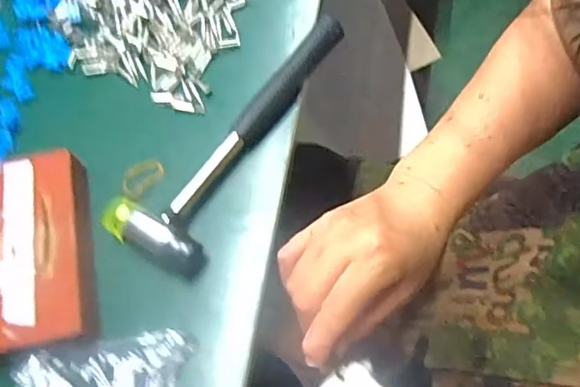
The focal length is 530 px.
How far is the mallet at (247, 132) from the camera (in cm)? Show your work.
Edges: (324, 15), (156, 266)
True span: about 23.1 cm
Apparent span = sqrt((324 - 156)^2 + (266 - 15)^2) = 302 px
Depth = focal length * true span / apparent span = 530 * 23.1 / 302 = 40.5 cm
